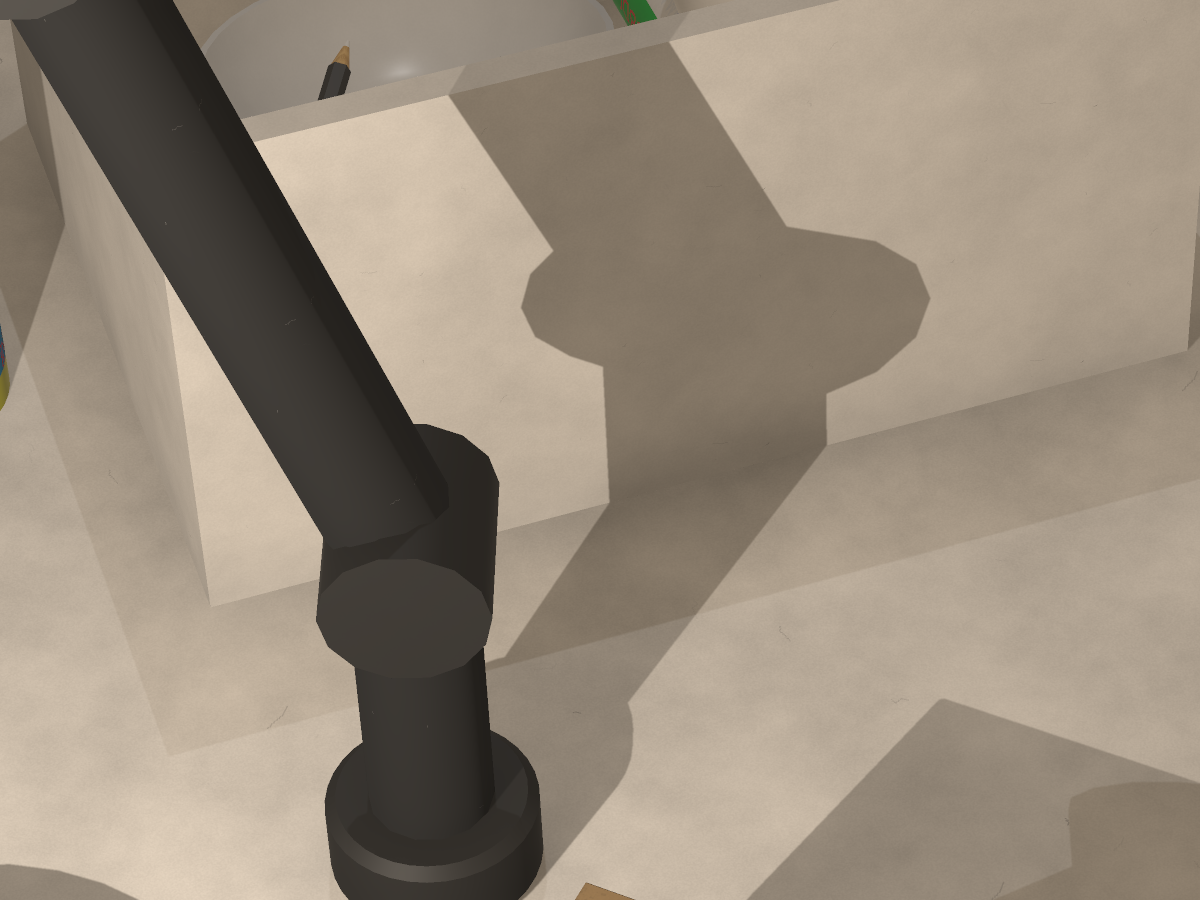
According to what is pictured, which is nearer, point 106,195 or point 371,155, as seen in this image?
point 371,155

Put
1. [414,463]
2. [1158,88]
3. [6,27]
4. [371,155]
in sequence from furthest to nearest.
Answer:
1. [6,27]
2. [1158,88]
3. [371,155]
4. [414,463]

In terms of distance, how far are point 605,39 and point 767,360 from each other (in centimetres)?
17.6

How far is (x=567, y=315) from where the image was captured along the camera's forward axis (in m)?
1.68

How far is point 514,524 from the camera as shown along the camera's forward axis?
1.75m

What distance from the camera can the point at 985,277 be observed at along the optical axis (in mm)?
1742

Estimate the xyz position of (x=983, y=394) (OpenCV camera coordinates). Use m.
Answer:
(0.150, -0.022, 1.786)

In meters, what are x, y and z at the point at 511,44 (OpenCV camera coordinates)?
(-0.036, -0.166, 1.868)

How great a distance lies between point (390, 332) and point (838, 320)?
181 millimetres

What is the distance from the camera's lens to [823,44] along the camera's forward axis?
5.363ft

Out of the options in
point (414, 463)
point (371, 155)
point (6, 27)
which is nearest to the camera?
point (414, 463)

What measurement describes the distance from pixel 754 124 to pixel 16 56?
395mm

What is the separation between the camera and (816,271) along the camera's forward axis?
1.71 meters

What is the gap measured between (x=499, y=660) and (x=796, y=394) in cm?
15.9

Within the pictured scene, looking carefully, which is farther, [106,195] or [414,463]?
[106,195]

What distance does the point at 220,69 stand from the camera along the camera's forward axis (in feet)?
6.01

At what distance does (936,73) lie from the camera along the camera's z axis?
1662 millimetres

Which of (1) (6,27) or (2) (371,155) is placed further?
(1) (6,27)

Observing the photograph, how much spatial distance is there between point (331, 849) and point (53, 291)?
0.34 m

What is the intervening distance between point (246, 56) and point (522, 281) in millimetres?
238

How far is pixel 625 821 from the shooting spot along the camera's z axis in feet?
5.39

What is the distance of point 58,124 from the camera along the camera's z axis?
1815 mm

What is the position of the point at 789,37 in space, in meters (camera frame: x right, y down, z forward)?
(0.067, -0.147, 1.627)
